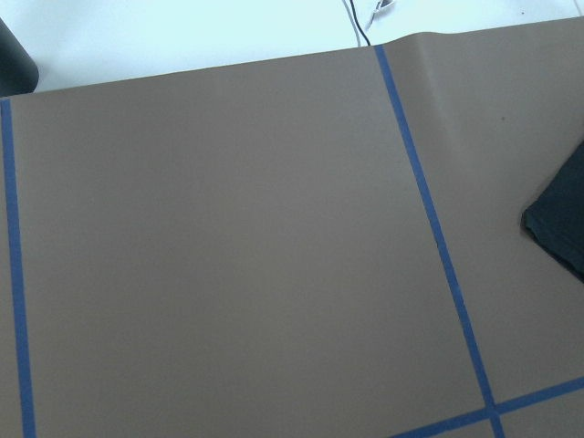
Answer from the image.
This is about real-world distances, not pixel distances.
distance the spot at <516, 40> and the spot at <63, 23>
Tell me briefly.
Straight line: 60.5 centimeters.
So how far is the spot at <210, 255> from the spot at <86, 264>? Answer in a sentence.
That's roughly 11.1 centimeters.
If you measured from the camera, would the spot at <334, 73> or the spot at <63, 23> be closer? Tell me briefly.
Should be the spot at <334, 73>.
Check: the spot at <516, 40> nearer than 80 centimeters to camera? True or false?
true
How much depth separates the spot at <210, 255> from the spot at <514, 78>? Tell me briefly.
Approximately 12.7 centimeters.
how far away is the spot at <86, 264> from the camera in this shot
Answer in a sentence.
The depth is 38.6 centimeters.
